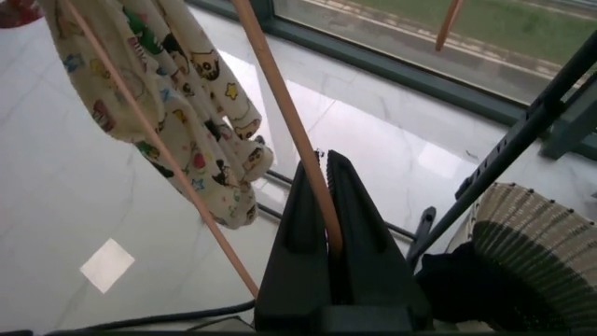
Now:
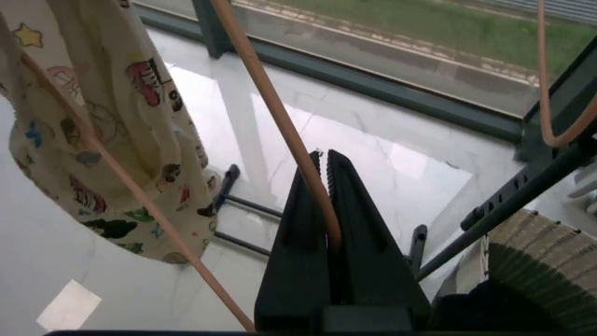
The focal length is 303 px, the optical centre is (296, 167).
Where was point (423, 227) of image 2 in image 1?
[432, 209]
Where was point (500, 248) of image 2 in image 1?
[498, 228]
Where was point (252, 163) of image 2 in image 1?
[277, 137]
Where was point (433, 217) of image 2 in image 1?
[444, 202]
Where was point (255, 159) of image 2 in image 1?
[280, 133]
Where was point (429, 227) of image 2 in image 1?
[437, 210]
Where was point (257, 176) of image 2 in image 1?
[281, 149]
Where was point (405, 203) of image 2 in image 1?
[418, 185]
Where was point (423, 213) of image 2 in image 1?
[434, 196]
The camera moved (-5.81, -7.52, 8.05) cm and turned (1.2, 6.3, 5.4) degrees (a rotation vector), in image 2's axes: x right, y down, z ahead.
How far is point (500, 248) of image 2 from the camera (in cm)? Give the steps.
In image 1: (498, 228)
Lens distortion: small
With the camera's turn undone = (498, 228) rotated by (-1.2, -6.3, -5.4) degrees = (458, 214)
Disparity in x = 458 − 500 = -42 px
Pixels from centre = 458 − 296 = 162 px
Depth = (focal length × move right − pixels from centre × move ahead) / disparity = (303 × (-5.81) − 162 × 8.05) / (-42) = (-1760.43 − 1304.1) / (-42) = -3064.53 / (-42) = 73.0 cm
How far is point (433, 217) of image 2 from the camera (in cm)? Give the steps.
In image 1: (444, 202)
Lens distortion: small
With the camera's turn undone = (444, 202) rotated by (-1.2, -6.3, -5.4) degrees = (408, 195)
Disparity in x = 408 − 433 = -25 px
Pixels from centre = 408 − 296 = 112 px
Depth = (focal length × move right − pixels from centre × move ahead) / disparity = (303 × (-5.81) − 112 × 8.05) / (-25) = (-1760.43 − 901.6) / (-25) = -2662.03 / (-25) = 106.5 cm
